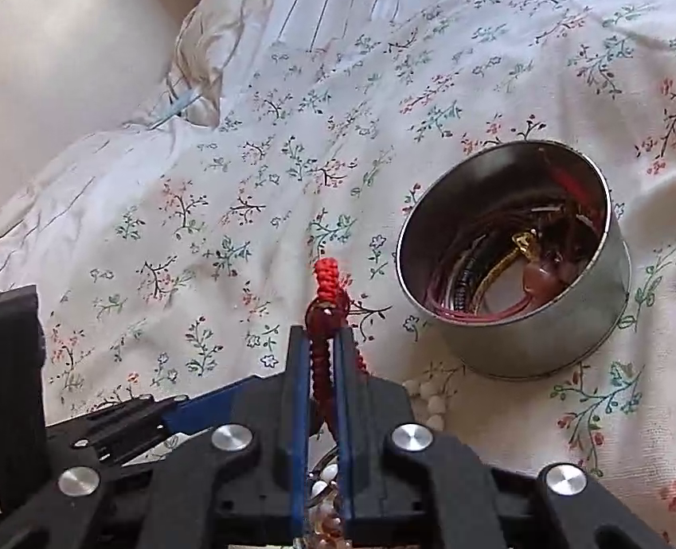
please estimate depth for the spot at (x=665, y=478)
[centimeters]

The camera is 11.9 cm from the spot at (x=665, y=478).

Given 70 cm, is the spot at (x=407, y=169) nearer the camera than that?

Yes

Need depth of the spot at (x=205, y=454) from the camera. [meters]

Its depth is about 0.072 m.

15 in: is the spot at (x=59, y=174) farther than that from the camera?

Yes

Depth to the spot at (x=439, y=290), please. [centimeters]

22.8 cm, roughly.

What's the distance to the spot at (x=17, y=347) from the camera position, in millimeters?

The spot at (x=17, y=347) sits about 135 mm away.

